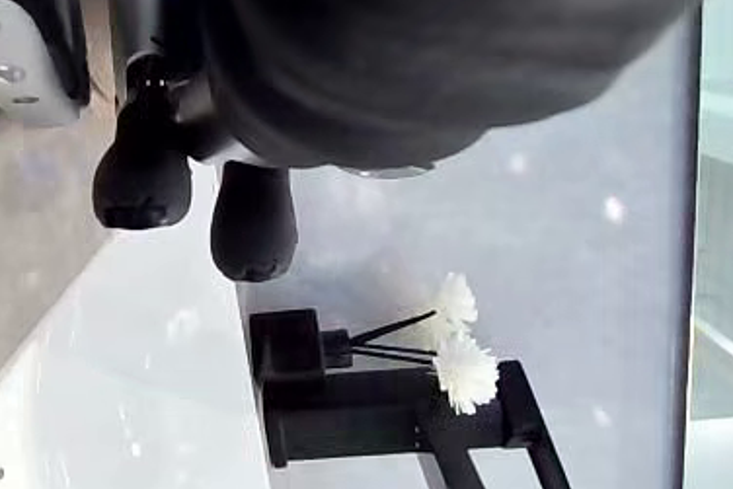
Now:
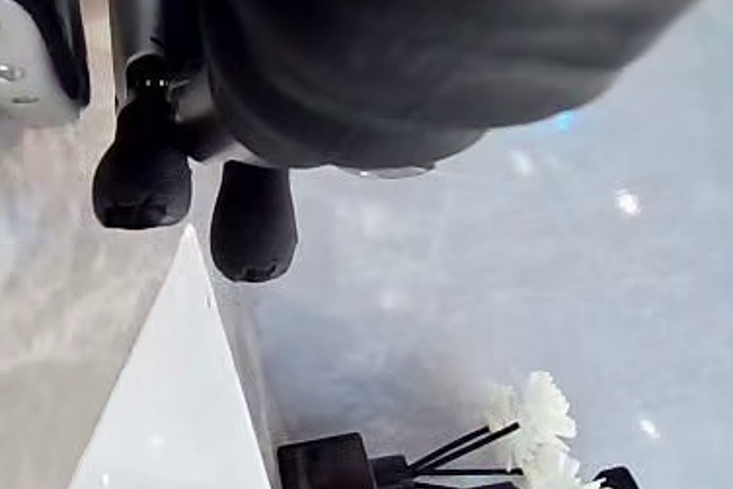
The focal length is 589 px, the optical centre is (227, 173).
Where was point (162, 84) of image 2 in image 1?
on the gripper
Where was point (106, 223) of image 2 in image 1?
on the gripper
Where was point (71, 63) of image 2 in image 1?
on the gripper
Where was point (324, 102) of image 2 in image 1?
on the gripper
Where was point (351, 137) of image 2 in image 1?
on the gripper
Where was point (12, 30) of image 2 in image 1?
on the gripper
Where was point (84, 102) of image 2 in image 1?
on the gripper
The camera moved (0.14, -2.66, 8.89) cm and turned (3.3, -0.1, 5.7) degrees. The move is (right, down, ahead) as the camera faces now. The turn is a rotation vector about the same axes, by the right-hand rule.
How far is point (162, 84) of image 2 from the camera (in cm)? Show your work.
Match in image 1: it moves with the camera, so can't triangulate
Depth by eye ≈ 11.6 cm
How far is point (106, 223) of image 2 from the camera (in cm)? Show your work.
Match in image 1: it moves with the camera, so can't triangulate
Depth by eye ≈ 10.5 cm
